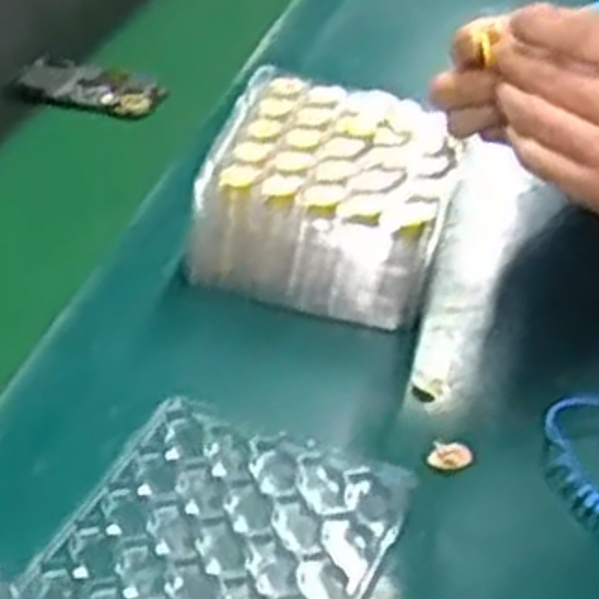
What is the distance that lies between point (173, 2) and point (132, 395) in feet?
2.150

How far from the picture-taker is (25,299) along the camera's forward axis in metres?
0.971

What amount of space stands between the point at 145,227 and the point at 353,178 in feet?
0.450

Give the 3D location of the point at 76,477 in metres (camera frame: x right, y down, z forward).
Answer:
(-0.110, 0.088, 0.617)

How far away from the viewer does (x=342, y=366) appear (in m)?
0.736

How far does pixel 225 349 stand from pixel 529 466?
184 mm

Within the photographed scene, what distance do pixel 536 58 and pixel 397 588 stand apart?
256 millimetres

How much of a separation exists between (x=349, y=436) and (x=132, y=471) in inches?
4.76

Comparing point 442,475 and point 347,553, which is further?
point 442,475

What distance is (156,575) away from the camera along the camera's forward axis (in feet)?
1.861

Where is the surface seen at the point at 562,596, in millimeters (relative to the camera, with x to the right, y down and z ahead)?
(121, 137, 587)

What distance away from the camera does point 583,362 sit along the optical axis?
2.465 ft

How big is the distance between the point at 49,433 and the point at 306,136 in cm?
26.5

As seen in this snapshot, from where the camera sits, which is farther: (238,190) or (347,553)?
(238,190)

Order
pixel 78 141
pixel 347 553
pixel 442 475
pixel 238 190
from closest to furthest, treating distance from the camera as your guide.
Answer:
pixel 347 553 < pixel 442 475 < pixel 238 190 < pixel 78 141

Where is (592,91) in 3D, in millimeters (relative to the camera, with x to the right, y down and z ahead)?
(131, -92, 597)

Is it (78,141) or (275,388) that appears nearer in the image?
(275,388)

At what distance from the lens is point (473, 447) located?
675 mm

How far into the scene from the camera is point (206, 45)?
1.154m

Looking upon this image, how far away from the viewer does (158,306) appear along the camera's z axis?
756 millimetres

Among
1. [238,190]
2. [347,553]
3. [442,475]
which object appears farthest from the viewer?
[238,190]

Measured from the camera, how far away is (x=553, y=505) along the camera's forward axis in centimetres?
64.7

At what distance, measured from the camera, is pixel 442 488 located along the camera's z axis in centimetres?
65.0
